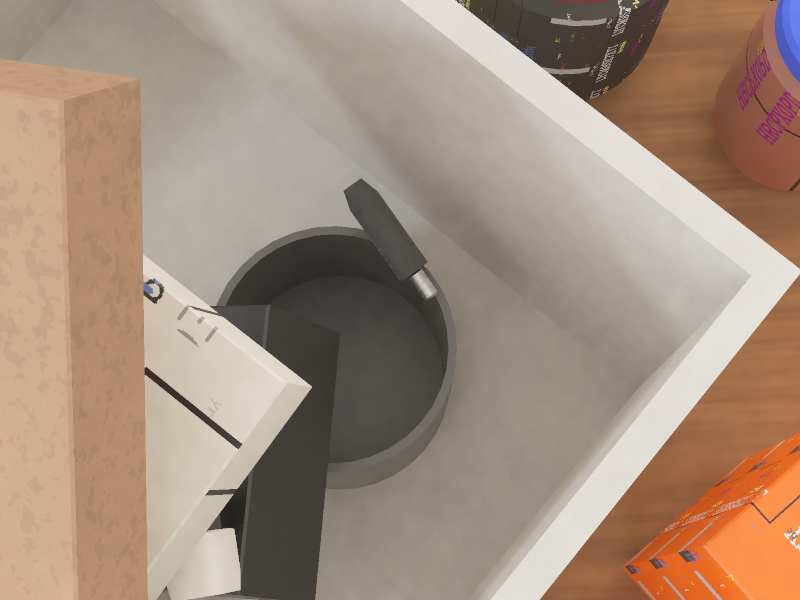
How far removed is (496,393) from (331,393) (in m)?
0.121

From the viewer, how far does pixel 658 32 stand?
2.251 ft

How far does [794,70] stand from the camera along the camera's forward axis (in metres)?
0.567

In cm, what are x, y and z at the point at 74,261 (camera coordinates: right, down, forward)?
(-7.3, -0.9, 36.9)

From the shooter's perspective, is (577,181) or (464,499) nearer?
(577,181)

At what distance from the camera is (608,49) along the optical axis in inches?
24.25

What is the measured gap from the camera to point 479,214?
23.51 inches

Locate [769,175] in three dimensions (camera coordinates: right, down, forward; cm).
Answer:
(14.7, -4.9, 65.4)

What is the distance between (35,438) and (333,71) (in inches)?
8.97

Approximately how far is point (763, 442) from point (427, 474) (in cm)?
13.4

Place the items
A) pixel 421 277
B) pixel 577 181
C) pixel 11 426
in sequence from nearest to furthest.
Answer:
pixel 11 426 < pixel 577 181 < pixel 421 277

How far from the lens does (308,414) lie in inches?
21.09

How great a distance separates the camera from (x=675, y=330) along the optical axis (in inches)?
21.30

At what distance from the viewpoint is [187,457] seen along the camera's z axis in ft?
1.501

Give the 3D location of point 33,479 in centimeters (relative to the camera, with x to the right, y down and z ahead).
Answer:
(-8.6, 4.2, 38.9)

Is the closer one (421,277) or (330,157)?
(421,277)

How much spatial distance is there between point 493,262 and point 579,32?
0.334ft

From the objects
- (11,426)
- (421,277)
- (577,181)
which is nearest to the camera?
(11,426)

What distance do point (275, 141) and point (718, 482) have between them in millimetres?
224

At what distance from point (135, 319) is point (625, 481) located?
13.4 centimetres

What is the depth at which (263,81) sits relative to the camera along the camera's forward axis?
66.6 centimetres

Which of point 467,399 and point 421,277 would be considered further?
point 467,399

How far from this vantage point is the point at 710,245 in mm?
444
